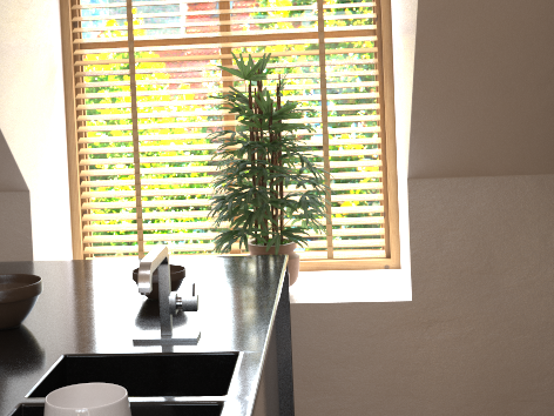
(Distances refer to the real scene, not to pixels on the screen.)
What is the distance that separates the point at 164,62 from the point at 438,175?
1.39 metres

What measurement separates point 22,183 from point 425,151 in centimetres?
153

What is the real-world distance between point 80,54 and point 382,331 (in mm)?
1747

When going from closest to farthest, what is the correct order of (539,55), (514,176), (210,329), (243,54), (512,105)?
(210,329) < (539,55) < (512,105) < (514,176) < (243,54)

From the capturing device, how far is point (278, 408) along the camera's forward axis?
341 cm

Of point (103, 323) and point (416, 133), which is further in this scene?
point (416, 133)

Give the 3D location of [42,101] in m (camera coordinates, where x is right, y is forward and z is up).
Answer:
(-0.96, 4.22, 0.44)

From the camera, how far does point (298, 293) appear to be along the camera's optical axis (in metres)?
4.19

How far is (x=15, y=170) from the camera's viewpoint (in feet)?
12.8

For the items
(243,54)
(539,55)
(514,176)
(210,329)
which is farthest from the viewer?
(243,54)

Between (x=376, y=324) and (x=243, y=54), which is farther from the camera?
(x=243, y=54)

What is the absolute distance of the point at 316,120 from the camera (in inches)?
176

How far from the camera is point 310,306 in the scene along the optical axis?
4024mm

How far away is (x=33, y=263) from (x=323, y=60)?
1.65m

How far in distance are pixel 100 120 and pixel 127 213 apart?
432mm

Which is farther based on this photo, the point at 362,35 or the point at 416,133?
the point at 362,35

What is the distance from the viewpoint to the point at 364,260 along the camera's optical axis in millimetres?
4604

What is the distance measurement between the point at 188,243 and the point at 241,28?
39.1 inches

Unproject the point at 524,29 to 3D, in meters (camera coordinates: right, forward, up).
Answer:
(0.76, 3.22, 0.55)

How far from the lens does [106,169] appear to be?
4.59 metres

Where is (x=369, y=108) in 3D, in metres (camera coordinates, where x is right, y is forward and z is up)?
(0.39, 4.45, 0.42)

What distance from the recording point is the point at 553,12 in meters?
3.15

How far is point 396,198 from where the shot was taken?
4553mm
